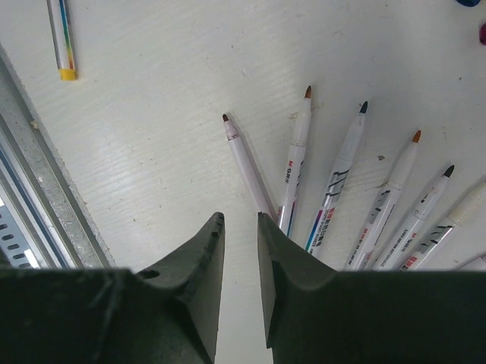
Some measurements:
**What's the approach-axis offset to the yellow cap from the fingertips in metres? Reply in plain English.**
0.110 m forward.

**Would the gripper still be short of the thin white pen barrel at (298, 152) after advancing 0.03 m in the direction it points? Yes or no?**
Yes.

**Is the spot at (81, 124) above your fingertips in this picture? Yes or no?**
Yes.

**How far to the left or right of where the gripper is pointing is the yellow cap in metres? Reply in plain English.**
About 0.123 m left, I think.

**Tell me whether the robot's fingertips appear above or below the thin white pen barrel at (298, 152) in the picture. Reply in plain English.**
The robot's fingertips appear below the thin white pen barrel at (298, 152) in the picture.

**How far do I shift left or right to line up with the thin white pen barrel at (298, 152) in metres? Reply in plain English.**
0.035 m right or so.

